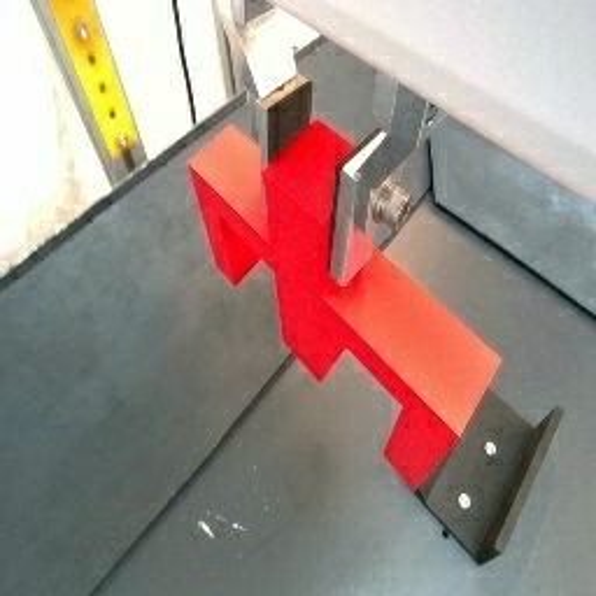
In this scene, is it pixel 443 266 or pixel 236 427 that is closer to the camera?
pixel 236 427

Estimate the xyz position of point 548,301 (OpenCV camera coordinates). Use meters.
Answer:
(0.310, 0.001, 0.435)

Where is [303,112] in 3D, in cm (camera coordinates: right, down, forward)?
(0.5, -6.0, 15.4)

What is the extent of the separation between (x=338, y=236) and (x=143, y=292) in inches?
10.10

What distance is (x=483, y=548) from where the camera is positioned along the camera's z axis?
0.307m

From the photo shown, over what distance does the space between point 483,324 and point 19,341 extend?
466 mm

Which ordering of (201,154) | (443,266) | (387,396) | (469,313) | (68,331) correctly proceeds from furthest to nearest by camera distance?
(443,266) > (469,313) > (387,396) > (68,331) > (201,154)

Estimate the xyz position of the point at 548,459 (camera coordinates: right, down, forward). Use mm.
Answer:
(252, 117, 354)

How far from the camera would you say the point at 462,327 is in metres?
0.158

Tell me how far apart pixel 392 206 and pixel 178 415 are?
0.291m

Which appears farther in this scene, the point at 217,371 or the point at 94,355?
the point at 217,371

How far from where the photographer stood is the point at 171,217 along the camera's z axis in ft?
1.164

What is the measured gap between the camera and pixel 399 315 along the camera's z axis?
162 mm

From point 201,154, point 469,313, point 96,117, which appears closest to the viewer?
point 201,154

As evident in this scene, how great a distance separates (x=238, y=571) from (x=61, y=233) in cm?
27.3

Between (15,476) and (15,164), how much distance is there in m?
0.218

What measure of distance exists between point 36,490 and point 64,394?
6.0cm

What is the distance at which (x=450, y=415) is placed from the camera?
0.143 m

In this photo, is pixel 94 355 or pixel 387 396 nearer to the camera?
pixel 94 355

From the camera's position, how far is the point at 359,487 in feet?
1.156

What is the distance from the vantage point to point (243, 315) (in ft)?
1.265

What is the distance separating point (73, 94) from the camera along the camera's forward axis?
33.0cm

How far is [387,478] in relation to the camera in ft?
1.163
